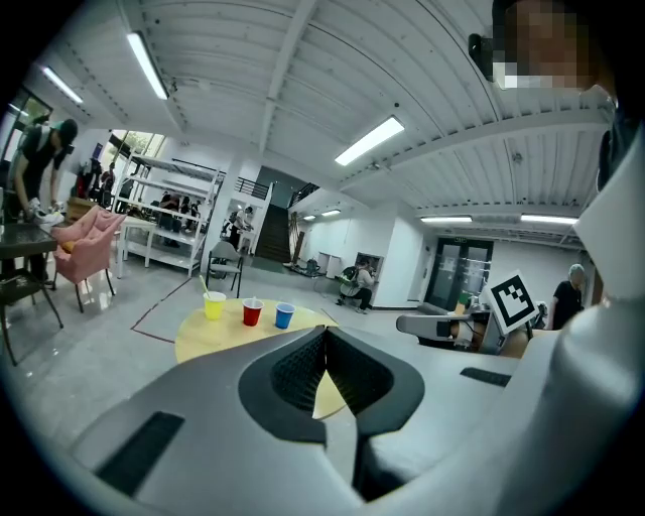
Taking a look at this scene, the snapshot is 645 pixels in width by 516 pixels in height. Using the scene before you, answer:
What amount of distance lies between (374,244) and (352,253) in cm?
89.7

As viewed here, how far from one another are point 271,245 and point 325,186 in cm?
328.1

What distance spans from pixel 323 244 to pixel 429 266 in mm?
4214

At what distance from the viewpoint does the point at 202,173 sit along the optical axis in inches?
90.30

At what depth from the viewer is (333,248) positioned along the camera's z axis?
18.841ft

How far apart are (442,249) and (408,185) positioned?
3.302 metres

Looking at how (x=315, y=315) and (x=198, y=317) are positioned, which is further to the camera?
(x=315, y=315)

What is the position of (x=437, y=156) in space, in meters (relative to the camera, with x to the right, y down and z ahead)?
(1.838, -1.612, 1.859)

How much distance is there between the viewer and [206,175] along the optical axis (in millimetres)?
2376

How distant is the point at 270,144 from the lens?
2.801 meters

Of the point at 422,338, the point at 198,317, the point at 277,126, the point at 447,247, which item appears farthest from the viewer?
the point at 447,247

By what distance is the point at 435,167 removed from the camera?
211.7cm

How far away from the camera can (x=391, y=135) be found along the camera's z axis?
140.7 centimetres

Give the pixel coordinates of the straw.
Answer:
[203,284]

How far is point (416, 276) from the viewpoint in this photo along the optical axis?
14.908 ft

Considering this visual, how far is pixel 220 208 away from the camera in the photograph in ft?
9.045

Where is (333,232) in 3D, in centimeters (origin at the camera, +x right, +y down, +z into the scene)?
(35.2, -94.7, 596.7)

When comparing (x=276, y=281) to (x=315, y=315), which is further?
(x=276, y=281)
